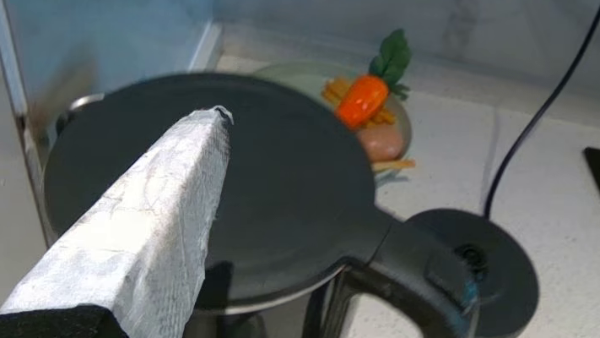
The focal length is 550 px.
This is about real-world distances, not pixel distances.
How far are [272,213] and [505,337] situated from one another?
1.026 feet

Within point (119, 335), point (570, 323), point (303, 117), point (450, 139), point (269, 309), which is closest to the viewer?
point (119, 335)

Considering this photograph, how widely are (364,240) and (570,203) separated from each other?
45.8 centimetres

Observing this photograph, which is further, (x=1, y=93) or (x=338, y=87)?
(x=338, y=87)

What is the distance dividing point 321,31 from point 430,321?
0.509 m

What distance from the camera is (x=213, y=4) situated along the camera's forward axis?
660mm

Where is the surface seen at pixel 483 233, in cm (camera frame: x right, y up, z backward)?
(17.6, -6.2, -50.2)

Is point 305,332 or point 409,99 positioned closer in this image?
point 305,332

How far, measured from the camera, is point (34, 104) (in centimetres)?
24.9

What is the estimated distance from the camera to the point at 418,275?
8.02 inches

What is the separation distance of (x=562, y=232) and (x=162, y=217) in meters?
0.538

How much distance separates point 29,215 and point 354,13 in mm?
455

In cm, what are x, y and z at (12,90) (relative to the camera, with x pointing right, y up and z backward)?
(-11.3, 3.1, -23.6)

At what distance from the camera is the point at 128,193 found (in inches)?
3.90

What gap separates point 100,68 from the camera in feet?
1.071

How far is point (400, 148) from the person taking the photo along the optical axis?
56.0 centimetres

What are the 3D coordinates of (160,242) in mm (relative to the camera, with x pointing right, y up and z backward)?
(-22, -12, -92)

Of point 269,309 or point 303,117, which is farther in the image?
point 303,117

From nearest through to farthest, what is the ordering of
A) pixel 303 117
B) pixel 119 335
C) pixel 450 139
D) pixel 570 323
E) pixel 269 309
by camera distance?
1. pixel 119 335
2. pixel 269 309
3. pixel 303 117
4. pixel 570 323
5. pixel 450 139

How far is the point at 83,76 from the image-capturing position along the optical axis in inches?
11.90

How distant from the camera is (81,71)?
29.9 cm

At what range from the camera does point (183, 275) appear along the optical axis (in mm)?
103

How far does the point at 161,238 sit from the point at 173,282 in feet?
0.033
